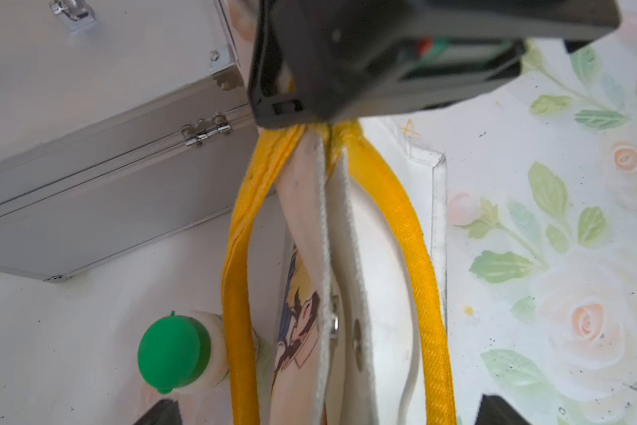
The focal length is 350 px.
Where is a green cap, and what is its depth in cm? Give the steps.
Location: (174, 348)
Edges: (149, 328), (198, 377)
Apparent size = √((198 − 149)² + (377 − 328)²) = 69 px
Real size ≈ 4.1 cm
Distance from the camera = focal length × real size ÷ apparent size = 350 × 4.1 ÷ 69 = 20.8 cm
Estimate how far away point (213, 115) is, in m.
0.227
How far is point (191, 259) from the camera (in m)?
0.335
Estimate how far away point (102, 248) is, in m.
0.318
